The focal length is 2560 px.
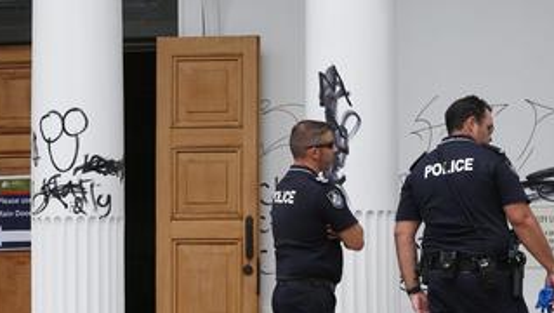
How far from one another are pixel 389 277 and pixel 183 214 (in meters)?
2.72

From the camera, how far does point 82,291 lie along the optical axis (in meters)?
14.6

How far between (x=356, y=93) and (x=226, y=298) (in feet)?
9.35

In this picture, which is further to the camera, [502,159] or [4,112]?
[4,112]

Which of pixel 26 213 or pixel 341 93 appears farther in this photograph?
pixel 26 213

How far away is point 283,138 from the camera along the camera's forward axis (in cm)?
1669

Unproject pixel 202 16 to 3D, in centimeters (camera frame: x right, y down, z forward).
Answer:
(-49, -92, 1686)

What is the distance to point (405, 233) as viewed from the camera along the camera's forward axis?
12.9 meters

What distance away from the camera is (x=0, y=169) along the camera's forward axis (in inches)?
680

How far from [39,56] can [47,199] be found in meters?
0.82

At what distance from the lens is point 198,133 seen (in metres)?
16.6

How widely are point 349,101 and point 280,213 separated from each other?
1398mm

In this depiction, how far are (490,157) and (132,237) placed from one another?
26.0 feet

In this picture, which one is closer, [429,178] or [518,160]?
[429,178]

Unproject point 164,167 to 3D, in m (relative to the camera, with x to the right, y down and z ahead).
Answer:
(-0.74, 0.07, 16.70)

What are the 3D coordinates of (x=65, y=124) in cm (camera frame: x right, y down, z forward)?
(-121, -18, 1454)

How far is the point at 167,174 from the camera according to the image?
16.7m

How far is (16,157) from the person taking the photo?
17.2m

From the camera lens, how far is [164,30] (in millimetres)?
16962

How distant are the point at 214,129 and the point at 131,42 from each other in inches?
37.2

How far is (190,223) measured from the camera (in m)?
16.6
